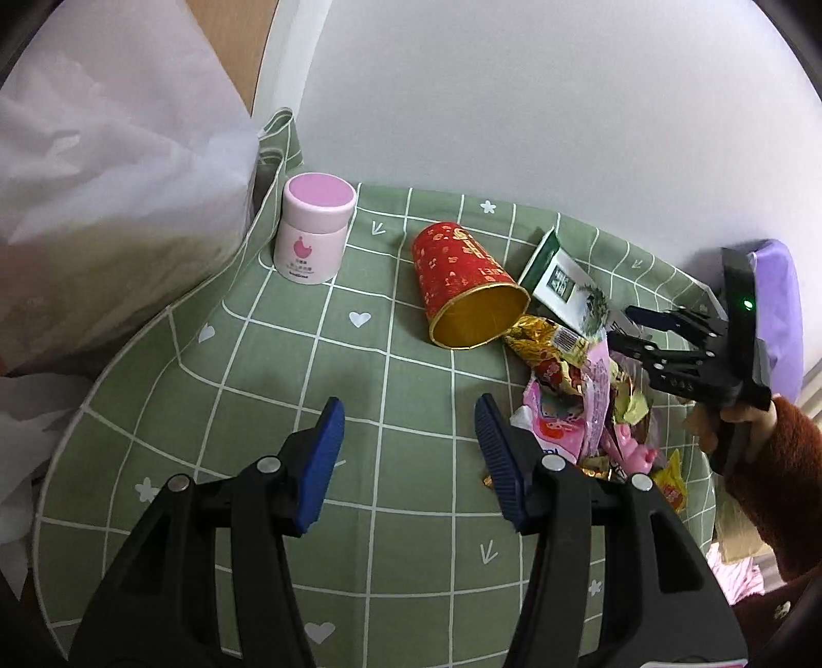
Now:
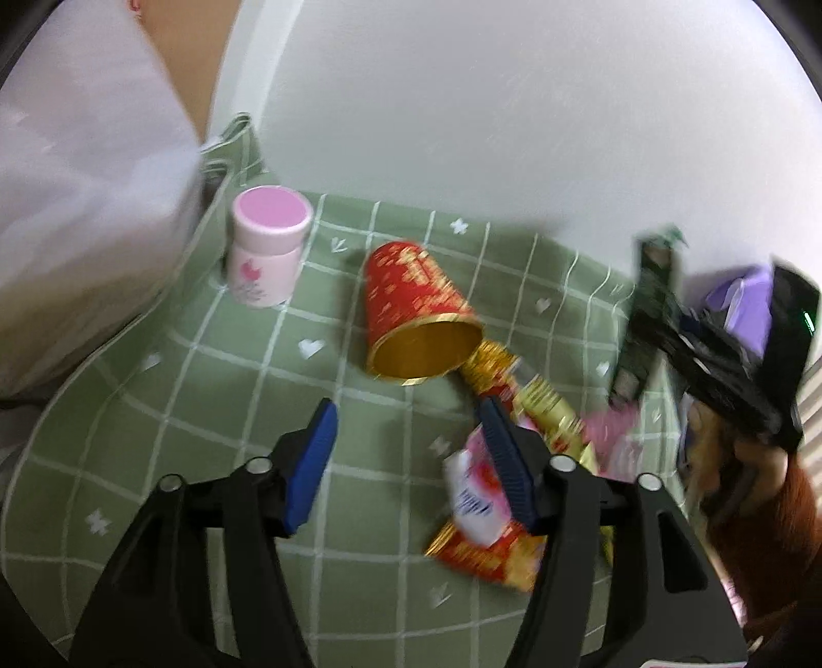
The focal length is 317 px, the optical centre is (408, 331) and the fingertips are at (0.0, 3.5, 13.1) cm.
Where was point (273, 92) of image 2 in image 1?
[307, 90]
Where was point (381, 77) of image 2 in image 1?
[409, 73]
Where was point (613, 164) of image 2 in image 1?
[624, 146]
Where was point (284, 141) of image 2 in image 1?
[319, 134]
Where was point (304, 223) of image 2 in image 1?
[352, 203]
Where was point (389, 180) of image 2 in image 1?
[419, 168]
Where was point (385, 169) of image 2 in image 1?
[416, 157]
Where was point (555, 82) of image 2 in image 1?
[565, 73]
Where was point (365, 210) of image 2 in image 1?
[399, 195]
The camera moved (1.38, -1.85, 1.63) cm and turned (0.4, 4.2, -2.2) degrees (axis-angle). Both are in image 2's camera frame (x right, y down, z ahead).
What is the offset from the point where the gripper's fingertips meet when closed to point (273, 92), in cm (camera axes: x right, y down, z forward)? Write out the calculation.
In image 1: (307, 90)
Lens distortion: too large to triangulate
Depth ≈ 17.6 cm
Right of the camera ≈ -10.4 cm
Down from the camera ≈ -18.4 cm
From the fingertips = (right, down, depth) - fingertips = (-10.4, -18.4, 17.6) - (0.0, 3.5, 13.1) = (-10.4, -21.9, 4.5) cm
Is that point where the fingertips would close? no
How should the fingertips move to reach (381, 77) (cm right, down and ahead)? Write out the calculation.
In image 1: (409, 73)
Lens distortion: too large to triangulate
Depth ≈ 17.4 cm
Right of the camera ≈ -1.9 cm
Down from the camera ≈ -18.3 cm
From the fingertips = (right, down, depth) - fingertips = (-1.9, -18.3, 17.4) - (0.0, 3.5, 13.1) = (-1.9, -21.8, 4.3) cm
Is that point where the fingertips would close? no
